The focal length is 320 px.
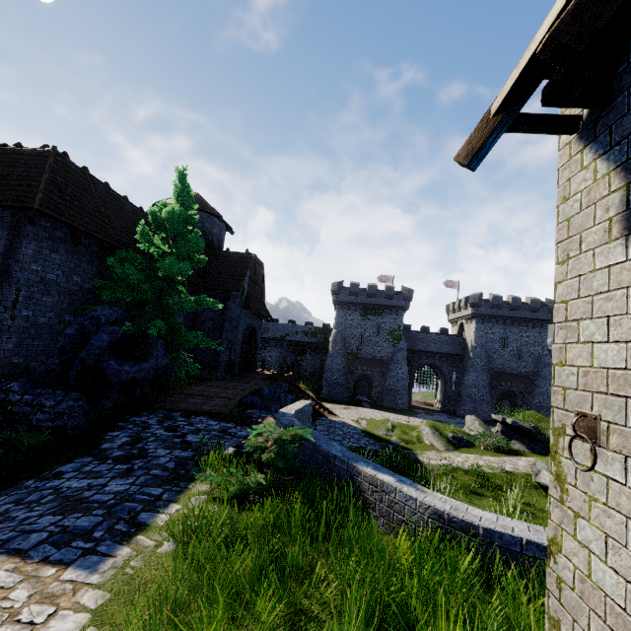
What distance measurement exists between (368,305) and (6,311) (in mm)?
40245

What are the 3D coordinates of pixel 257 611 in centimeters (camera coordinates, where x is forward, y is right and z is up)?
(310, -57, -291)

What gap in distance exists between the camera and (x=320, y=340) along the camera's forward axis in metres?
49.0

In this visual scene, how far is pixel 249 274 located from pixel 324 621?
2112 cm

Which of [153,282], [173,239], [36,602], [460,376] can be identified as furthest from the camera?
[460,376]

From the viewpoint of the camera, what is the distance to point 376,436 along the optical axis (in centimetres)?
1802

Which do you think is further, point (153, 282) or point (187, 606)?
point (153, 282)

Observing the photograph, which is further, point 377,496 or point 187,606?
point 377,496

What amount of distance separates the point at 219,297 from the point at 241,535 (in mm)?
19000

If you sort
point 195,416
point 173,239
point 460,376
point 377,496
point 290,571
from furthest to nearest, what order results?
point 460,376
point 173,239
point 195,416
point 377,496
point 290,571

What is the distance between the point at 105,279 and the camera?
42.7 feet

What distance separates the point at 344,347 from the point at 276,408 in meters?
31.5

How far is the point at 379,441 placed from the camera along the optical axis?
1706cm

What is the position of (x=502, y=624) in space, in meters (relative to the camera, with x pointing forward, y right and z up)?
(2.95, 1.75, -2.89)

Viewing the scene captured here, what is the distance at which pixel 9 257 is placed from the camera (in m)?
9.91

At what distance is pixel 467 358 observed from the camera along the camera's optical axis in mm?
46281

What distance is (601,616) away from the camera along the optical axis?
2113 mm

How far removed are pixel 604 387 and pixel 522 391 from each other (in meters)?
49.9

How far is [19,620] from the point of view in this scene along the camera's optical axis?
2.74 m

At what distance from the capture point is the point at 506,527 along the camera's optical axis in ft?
13.0

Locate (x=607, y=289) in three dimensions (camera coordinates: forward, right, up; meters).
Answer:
(2.32, 2.15, 0.19)

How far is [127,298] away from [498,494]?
15123mm

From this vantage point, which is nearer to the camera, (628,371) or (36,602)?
(628,371)
